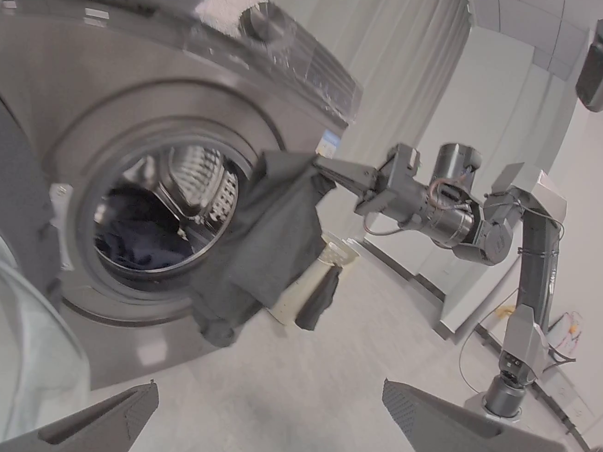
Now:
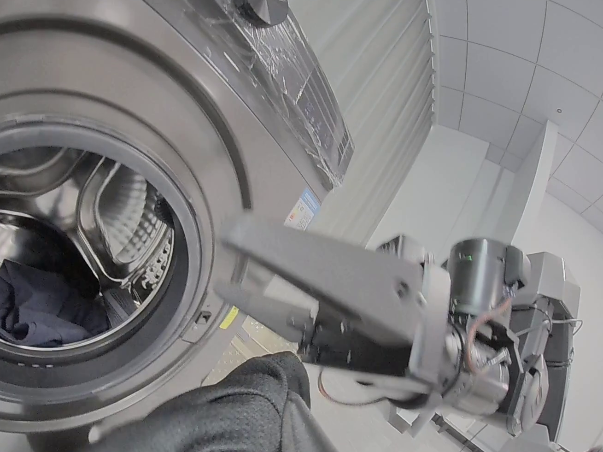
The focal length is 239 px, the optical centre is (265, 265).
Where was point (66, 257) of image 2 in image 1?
[152, 208]
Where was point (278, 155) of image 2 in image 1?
[298, 115]
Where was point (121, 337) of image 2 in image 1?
[207, 254]
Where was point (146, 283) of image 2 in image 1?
[215, 216]
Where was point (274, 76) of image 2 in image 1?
[286, 69]
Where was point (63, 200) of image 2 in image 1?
[146, 168]
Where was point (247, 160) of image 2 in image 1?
[278, 125]
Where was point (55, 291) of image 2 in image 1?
[153, 234]
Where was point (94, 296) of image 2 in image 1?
[177, 231]
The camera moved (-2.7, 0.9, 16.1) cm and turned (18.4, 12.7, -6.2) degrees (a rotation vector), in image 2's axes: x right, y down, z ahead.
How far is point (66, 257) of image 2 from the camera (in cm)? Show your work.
Match in image 1: (152, 208)
Lens distortion: too large to triangulate
Estimated depth ≈ 41.0 cm
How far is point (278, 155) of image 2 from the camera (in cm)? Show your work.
Match in image 1: (298, 115)
Lens distortion: too large to triangulate
Estimated depth ≈ 27.4 cm
